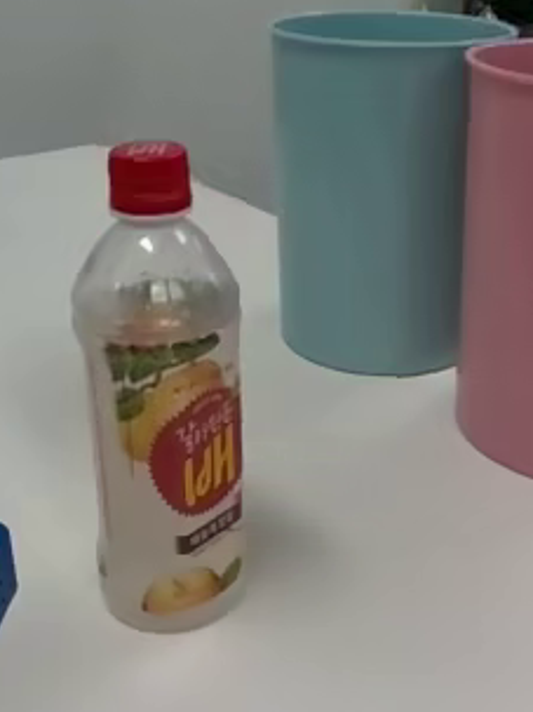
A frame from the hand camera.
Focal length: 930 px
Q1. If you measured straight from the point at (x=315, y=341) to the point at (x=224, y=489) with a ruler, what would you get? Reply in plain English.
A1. About 24.5 cm, straight-line.

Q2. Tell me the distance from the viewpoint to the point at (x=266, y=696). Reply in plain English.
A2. Roughly 38.5 cm.

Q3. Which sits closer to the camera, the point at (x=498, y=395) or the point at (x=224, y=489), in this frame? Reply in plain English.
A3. The point at (x=224, y=489) is nearer the lens.

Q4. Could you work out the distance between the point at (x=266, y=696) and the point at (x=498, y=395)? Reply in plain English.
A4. 21.6 cm

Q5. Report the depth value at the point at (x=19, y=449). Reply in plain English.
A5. I'd say 55.2 cm.

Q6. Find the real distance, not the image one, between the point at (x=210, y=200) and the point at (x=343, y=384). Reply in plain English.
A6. roughly 40.4 cm

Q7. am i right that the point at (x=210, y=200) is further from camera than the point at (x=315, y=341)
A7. Yep.

